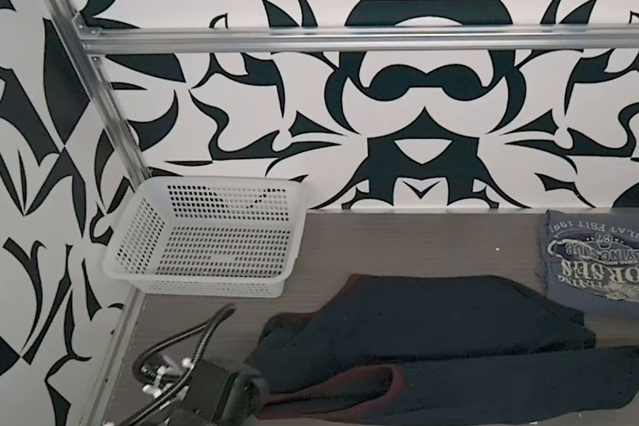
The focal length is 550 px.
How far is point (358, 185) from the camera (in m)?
1.230
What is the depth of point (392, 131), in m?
1.134
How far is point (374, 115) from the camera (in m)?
1.096
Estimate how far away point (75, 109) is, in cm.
100.7
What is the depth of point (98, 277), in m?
1.009
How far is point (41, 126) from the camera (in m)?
0.887
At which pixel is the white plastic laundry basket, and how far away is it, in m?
(191, 234), 1.188 m
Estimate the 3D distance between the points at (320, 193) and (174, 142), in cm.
32.3
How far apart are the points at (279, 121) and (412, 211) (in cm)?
35.2
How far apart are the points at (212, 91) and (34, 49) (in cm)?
28.4
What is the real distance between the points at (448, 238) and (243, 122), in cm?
52.7
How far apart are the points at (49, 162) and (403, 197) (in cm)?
67.9
